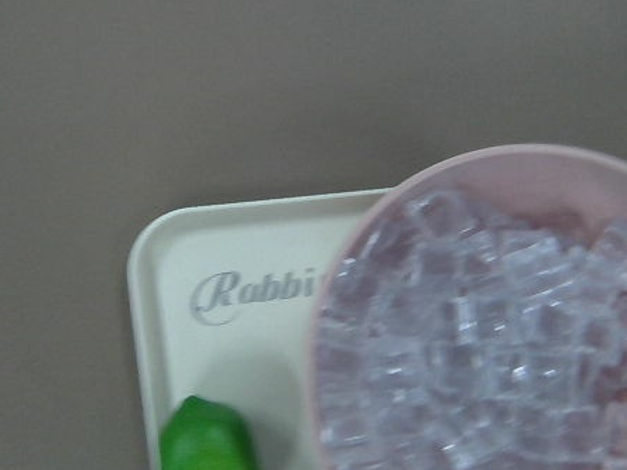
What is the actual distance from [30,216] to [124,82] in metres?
0.09

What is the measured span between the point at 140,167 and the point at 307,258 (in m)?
0.10

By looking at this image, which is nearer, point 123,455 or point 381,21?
point 123,455

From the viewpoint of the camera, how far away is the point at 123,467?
342 mm

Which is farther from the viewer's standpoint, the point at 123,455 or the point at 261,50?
the point at 261,50

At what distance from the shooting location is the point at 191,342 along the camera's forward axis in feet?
1.15

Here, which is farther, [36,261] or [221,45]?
[221,45]

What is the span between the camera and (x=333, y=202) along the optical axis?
36.1 centimetres

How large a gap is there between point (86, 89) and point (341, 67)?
0.467 feet

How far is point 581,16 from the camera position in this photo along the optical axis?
0.40 meters

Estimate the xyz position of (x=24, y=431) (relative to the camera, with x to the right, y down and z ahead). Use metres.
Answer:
(-0.151, 0.103, 0.337)

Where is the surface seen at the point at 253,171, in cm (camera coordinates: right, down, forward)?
(-3.4, -3.6, 36.6)

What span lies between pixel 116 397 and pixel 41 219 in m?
0.10

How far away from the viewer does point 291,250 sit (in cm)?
36.1

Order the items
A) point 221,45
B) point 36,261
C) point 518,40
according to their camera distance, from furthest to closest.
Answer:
point 518,40 → point 221,45 → point 36,261

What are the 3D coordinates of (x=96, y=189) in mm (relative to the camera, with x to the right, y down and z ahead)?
(-117, -24, 348)

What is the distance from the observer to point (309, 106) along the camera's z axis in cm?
37.1

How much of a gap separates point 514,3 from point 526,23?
0.53 inches

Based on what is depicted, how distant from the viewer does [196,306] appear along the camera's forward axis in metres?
0.35

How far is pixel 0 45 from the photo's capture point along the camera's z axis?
344 mm

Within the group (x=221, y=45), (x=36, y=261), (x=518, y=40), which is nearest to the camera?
(x=36, y=261)

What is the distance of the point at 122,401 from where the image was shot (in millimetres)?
344

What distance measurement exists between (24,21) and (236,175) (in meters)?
0.14
